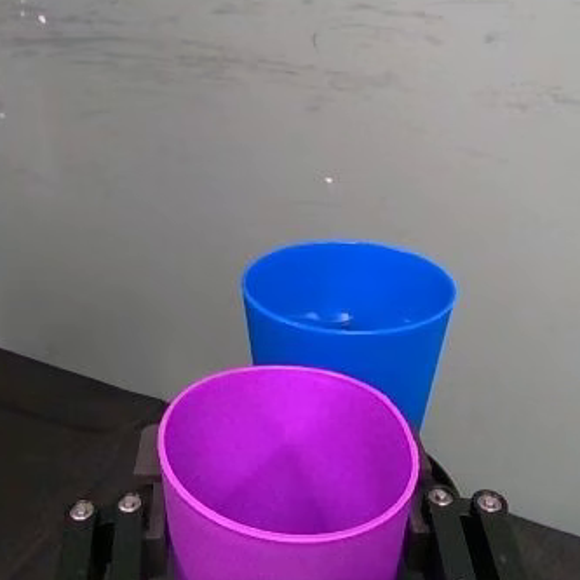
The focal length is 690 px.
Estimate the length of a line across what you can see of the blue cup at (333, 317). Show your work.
Actual size ≈ 6.1 cm
Edge pixels: (242, 291), (442, 348)
Size in the image = √((442 − 242)² + (348 − 291)²) = 208 px
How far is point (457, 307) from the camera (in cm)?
64.3
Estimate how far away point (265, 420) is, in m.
0.16
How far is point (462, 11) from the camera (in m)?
0.54
